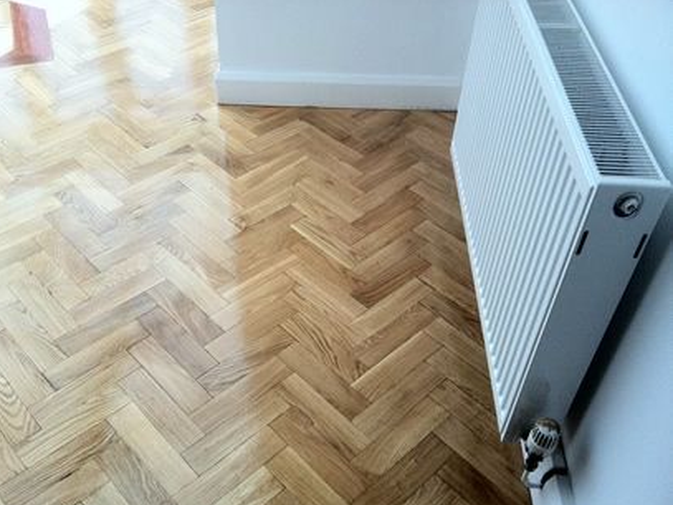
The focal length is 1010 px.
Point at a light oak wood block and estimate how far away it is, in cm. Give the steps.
Location: (151, 447)
Opposite edges: (118, 411), (184, 484)
Size in the image = √((184 − 118)² + (484 − 411)²) = 98 px
True size ≈ 20.7 cm
Distance from the camera = focal length × true size ÷ size in the image = 1010 × 20.7 ÷ 98 = 213.3 cm
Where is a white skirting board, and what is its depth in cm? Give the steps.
Location: (338, 90)
Opposite edges: (217, 86), (458, 93)
Size in the image = √((458 − 217)² + (93 − 86)²) = 241 px
True size ≈ 72.3 cm
Distance from the camera = focal length × true size ÷ size in the image = 1010 × 72.3 ÷ 241 = 303.0 cm
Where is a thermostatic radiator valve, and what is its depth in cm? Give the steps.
Location: (541, 451)
Opposite edges: (533, 487), (546, 419)
Size in the image = √((546 − 533)² + (487 − 419)²) = 69 px
True size ≈ 12.9 cm
Distance from the camera = focal length × true size ÷ size in the image = 1010 × 12.9 ÷ 69 = 188.8 cm
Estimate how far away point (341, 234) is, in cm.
258.9
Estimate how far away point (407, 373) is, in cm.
225.6
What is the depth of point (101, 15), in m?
3.580
